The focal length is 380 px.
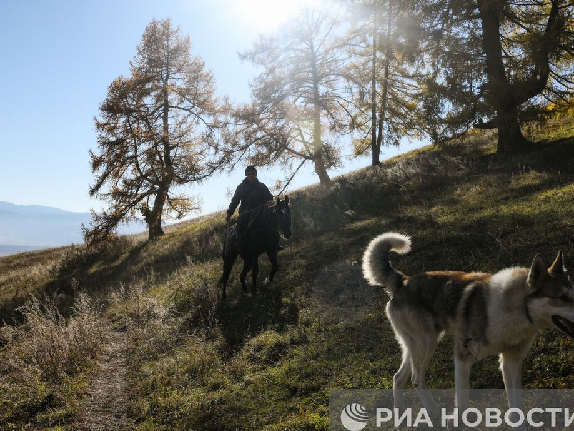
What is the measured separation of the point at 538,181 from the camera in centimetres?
1090

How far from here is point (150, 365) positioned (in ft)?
25.1

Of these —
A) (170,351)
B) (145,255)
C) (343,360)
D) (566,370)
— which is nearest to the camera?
(566,370)

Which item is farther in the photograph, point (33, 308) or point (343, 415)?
point (33, 308)

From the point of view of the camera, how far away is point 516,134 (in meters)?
15.0

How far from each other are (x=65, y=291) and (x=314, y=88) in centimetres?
1721

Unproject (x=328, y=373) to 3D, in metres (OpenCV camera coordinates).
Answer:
(0.65, 2.39, 5.58)

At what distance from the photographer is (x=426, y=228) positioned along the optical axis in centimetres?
1047

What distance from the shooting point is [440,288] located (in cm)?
389

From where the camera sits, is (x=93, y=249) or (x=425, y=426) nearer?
(x=425, y=426)

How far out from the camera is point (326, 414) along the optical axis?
465 centimetres

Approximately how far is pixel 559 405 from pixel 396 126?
1984cm

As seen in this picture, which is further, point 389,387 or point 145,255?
point 145,255

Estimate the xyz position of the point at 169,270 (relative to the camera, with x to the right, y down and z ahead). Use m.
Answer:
(-5.17, 2.52, 17.71)

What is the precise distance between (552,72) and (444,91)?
4.37 meters

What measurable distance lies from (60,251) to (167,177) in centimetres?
1207

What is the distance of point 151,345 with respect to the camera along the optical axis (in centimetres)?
847

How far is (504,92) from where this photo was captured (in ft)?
44.0

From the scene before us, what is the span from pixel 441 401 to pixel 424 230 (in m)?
6.60

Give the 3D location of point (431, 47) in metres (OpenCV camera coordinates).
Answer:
(6.15, -7.07, 15.90)

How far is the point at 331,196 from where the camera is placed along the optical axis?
1903cm

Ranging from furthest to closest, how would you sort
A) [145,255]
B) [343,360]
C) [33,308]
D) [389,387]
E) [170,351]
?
[145,255], [33,308], [170,351], [343,360], [389,387]

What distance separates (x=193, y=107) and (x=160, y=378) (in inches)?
957
